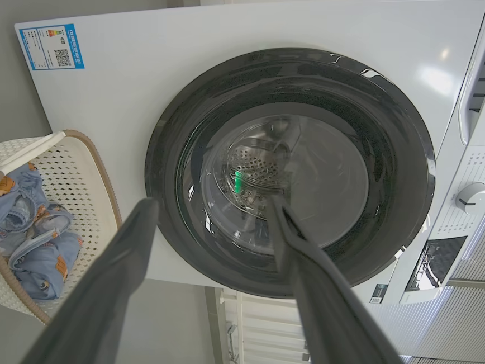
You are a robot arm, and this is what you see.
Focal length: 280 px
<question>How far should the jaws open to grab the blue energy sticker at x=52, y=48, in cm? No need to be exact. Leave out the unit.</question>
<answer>7</answer>
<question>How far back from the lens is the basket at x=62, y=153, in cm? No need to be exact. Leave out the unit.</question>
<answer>47</answer>
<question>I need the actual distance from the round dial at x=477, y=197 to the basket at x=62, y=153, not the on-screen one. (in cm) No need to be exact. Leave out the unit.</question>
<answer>67</answer>
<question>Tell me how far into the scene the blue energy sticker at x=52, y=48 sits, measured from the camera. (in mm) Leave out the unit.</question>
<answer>434</answer>
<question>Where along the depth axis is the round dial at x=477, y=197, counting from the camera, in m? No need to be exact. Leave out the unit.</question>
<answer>0.41</answer>
